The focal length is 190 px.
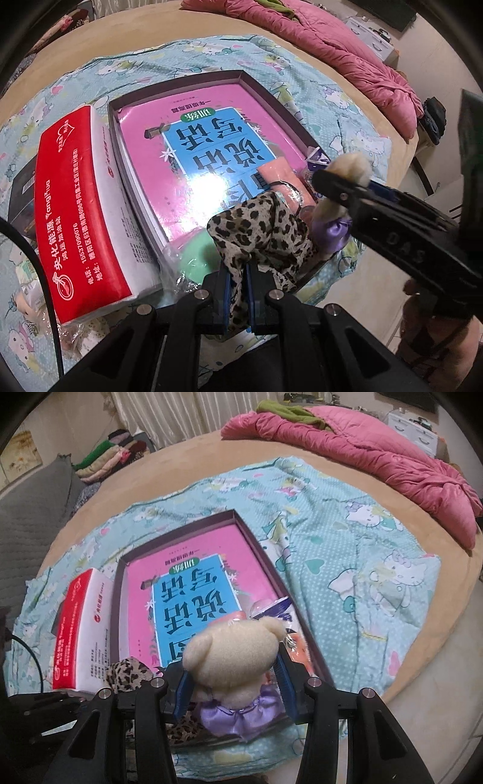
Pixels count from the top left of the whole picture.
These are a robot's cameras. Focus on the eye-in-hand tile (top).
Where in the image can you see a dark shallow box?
[259,88]

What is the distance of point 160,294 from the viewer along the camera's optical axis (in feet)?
0.511

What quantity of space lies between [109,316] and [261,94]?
36.0cm

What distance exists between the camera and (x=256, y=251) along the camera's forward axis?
11.1cm

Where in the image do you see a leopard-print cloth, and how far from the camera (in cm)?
(263, 232), 10.6 cm

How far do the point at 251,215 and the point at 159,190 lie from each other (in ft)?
0.392

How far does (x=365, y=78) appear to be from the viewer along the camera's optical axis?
1.345 ft

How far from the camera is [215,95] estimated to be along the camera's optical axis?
0.250m

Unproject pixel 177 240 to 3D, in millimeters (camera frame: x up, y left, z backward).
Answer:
(-25, 54, -153)

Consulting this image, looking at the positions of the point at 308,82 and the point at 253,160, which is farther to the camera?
the point at 308,82

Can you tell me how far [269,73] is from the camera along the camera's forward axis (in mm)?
299

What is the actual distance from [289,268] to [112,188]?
14.5cm

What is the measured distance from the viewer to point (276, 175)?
0.675ft

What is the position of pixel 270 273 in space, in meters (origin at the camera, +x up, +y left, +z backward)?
(-0.034, -0.017, -0.097)

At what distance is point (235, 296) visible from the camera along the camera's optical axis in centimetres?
10.0

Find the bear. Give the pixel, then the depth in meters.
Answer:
[350,169], 0.116 meters

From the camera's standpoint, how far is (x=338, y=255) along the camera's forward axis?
0.703 ft

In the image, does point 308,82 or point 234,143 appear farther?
point 308,82

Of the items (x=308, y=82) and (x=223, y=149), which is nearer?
(x=223, y=149)

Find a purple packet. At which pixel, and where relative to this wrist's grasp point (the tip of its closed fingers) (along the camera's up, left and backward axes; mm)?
(316, 154), offset (104, -92, -74)

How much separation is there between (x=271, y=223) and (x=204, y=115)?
0.643ft
